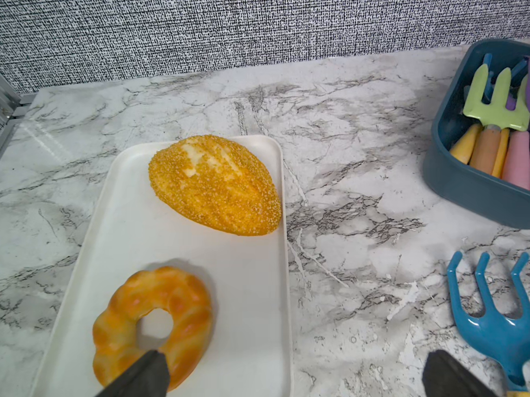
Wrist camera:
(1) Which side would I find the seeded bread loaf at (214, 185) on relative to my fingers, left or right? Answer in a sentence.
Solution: Aligning the TCP with the seeded bread loaf at (214, 185) requires a shift to the left.
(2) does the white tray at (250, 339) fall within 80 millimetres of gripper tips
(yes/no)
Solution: No.
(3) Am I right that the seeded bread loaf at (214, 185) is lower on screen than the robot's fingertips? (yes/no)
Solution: No.
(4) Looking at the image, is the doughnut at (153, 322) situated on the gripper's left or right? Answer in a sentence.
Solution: To reach the doughnut at (153, 322), the hand has to go left.
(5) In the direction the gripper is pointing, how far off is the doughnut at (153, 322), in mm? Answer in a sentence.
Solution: The remaining forward travel before the fingers are even with the doughnut at (153, 322) is 120 millimetres.
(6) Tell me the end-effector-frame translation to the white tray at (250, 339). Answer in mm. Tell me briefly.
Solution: Shift 36 millimetres left, 124 millimetres down and 108 millimetres forward.
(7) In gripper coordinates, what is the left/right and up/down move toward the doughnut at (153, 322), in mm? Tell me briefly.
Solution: The gripper should go 128 millimetres left and 117 millimetres down.
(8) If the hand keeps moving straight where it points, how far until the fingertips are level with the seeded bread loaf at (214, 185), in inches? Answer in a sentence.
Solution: The forward distance from the fingertips along the gripper's axis to the seeded bread loaf at (214, 185) is 7 inches.
